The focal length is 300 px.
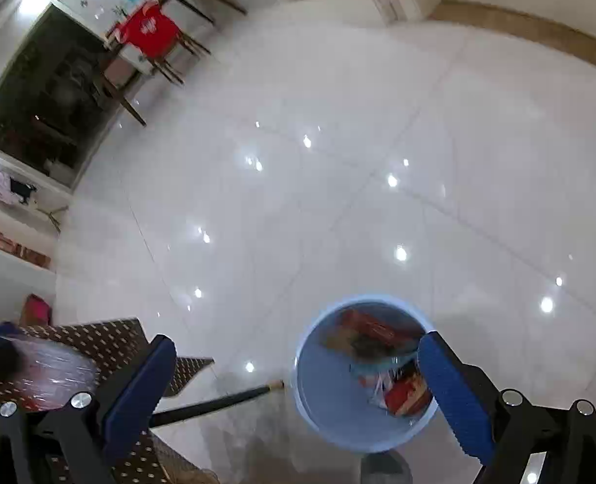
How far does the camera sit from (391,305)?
1.410 feet

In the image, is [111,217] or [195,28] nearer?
[111,217]

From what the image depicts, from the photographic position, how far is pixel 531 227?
22.81 inches

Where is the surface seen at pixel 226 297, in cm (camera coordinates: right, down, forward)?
(-24.8, 19.2, 102.8)

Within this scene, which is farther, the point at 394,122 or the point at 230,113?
the point at 230,113

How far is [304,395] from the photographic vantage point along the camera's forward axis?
1.448 ft

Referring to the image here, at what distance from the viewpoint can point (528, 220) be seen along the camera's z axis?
1.928 ft

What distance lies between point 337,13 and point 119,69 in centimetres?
377.8

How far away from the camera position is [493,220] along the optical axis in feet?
2.110

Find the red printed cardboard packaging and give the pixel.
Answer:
[369,324]

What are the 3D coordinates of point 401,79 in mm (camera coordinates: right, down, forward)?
(385, -608, 967)

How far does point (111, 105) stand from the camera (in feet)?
12.731

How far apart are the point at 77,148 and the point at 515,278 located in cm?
592.7

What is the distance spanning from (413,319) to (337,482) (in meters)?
0.534

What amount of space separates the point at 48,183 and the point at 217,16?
3.300m

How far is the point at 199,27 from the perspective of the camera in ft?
9.645

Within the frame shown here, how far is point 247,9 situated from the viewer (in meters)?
2.278

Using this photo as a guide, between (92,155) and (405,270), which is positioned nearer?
(405,270)
